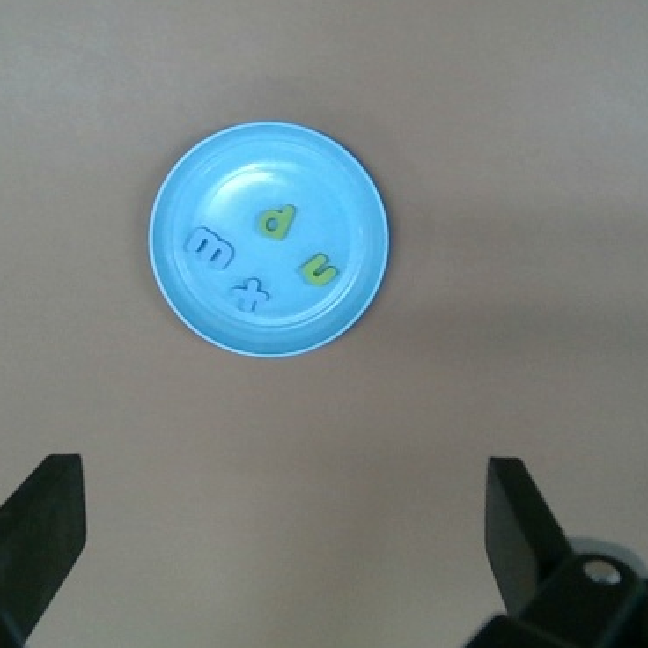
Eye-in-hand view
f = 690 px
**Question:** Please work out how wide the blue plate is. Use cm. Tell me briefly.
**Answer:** About 19.9 cm.

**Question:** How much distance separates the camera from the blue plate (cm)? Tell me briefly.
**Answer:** Approximately 58.9 cm.

